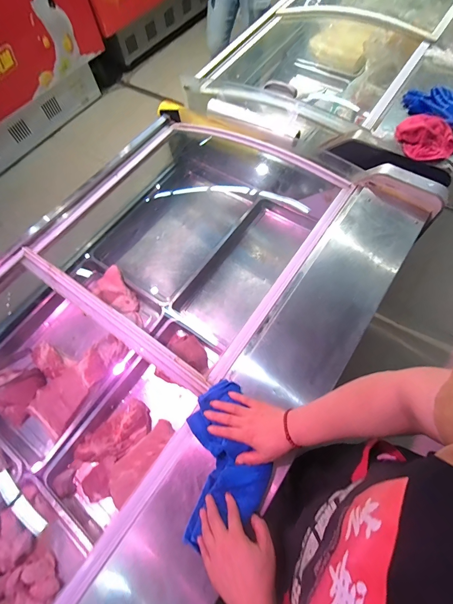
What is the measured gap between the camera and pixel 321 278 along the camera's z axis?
73.6 centimetres

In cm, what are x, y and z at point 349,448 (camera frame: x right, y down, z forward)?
(22.9, 27.2, 54.1)

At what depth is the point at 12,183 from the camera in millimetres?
2023

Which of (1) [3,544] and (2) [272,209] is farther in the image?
(2) [272,209]

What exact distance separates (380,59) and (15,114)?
2.133 metres

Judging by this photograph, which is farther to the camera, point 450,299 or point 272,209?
point 450,299

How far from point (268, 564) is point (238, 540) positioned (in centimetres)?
5.1

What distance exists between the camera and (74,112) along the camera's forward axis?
6.996ft

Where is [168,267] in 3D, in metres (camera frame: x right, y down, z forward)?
(-0.211, -0.125, 1.060)

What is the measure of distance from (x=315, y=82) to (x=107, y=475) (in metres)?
1.761

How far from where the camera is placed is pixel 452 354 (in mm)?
1373

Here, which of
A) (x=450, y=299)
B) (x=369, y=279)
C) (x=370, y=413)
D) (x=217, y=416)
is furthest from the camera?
(x=450, y=299)

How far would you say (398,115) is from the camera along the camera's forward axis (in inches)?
35.18

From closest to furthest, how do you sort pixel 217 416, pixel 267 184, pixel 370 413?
pixel 370 413
pixel 217 416
pixel 267 184

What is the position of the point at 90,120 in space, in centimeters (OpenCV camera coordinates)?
(-104.4, -139.7, 223.2)

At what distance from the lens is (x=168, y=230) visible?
113.3 cm

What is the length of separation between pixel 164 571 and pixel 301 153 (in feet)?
3.493

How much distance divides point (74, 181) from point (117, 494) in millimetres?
2350

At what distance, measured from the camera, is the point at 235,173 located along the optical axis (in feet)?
3.679

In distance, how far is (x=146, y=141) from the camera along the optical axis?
3.568 ft

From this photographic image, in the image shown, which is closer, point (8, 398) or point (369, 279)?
point (369, 279)

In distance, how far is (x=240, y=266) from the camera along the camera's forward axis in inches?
41.35

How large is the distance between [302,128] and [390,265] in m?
0.531
